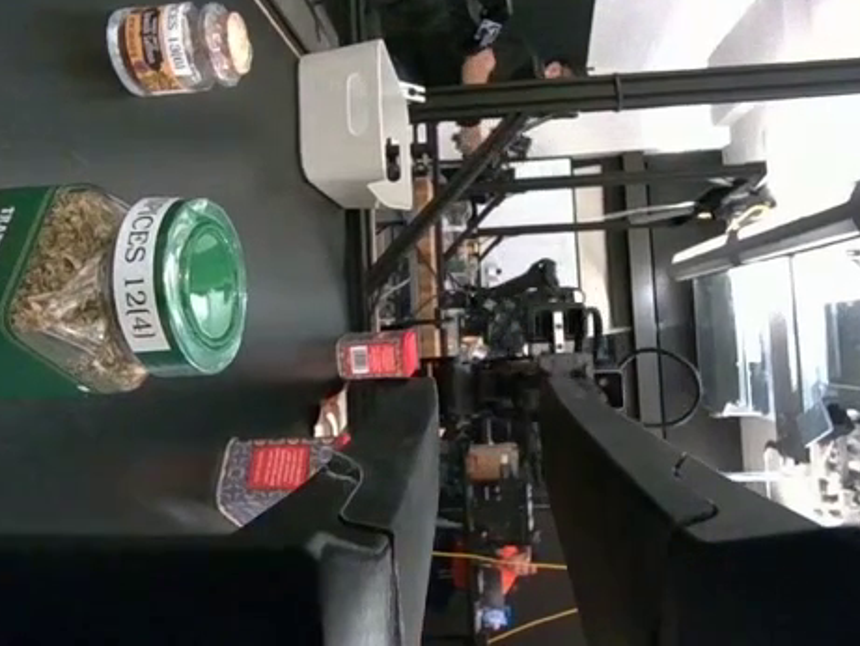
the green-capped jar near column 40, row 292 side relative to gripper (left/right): left
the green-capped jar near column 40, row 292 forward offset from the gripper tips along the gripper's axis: 1.2 in
